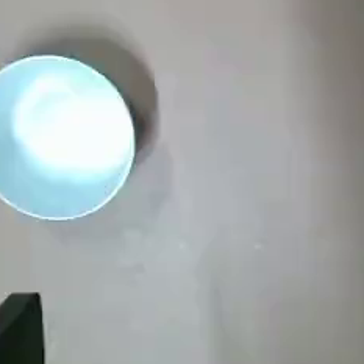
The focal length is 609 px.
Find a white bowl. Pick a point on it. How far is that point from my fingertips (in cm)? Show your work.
Where the fingertips would meet: pixel (225, 304), depth: about 15.6 cm
White bowl: pixel (50, 136), depth: about 46.9 cm
Ahead = object depth - fingertip depth = 46.9 - 15.6 = 31.3 cm
Right of the fingertips: about -15.2 cm
Down from the fingertips: about -2.8 cm
Straight-line distance = sqrt(ahead^2 + right^2 + down^2) = sqrt(31.3^2 + (-15.2)^2 + (-2.8)^2) = 34.9 cm
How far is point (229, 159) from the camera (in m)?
0.471
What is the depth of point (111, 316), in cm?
49.5
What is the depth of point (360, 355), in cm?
48.8
